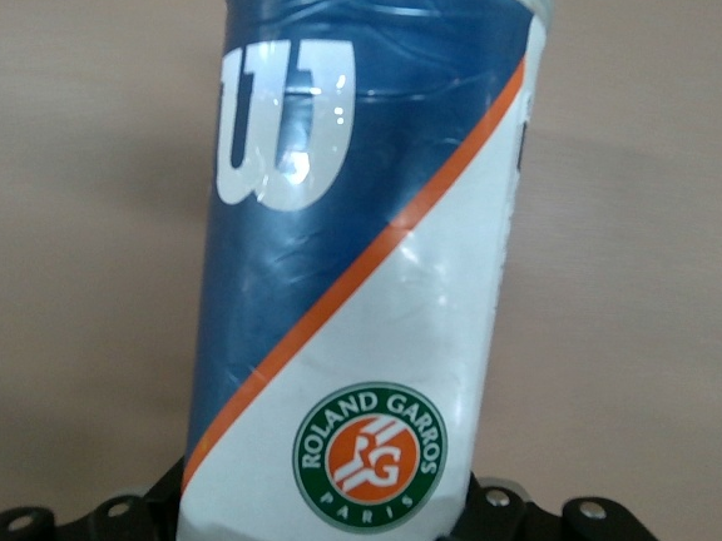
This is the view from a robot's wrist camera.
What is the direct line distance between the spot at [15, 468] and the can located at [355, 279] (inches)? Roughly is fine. approx 9 in
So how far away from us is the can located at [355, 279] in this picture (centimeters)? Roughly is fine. 8 cm.
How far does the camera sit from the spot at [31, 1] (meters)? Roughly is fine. It's 0.19 m away.
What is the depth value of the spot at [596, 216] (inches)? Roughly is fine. The depth is 8 in.
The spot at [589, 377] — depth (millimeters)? 212 mm or so.
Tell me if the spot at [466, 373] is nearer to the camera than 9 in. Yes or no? yes
